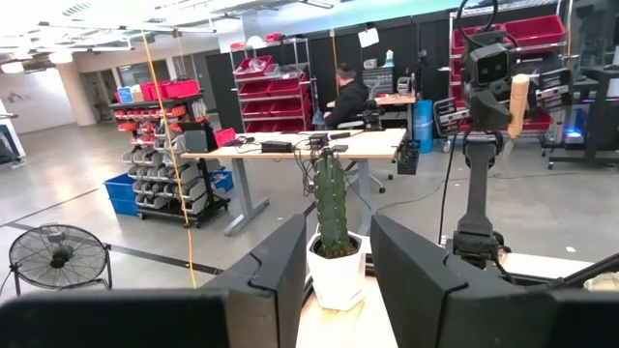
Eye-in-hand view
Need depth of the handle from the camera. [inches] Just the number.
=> 15
